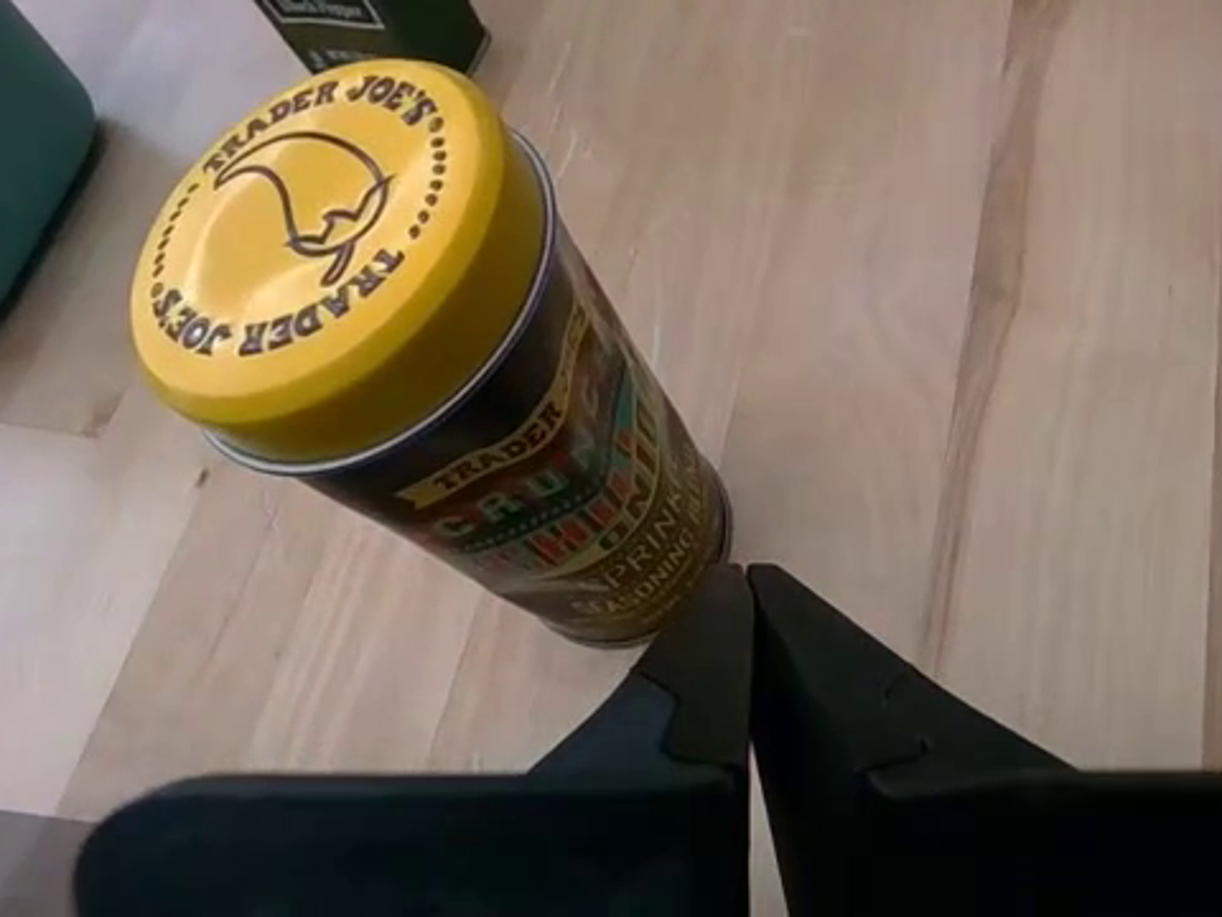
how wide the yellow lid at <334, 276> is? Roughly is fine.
0.04 m
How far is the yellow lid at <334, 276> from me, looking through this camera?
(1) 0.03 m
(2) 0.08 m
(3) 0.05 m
2
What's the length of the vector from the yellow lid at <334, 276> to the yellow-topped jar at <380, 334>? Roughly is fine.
0.01 m
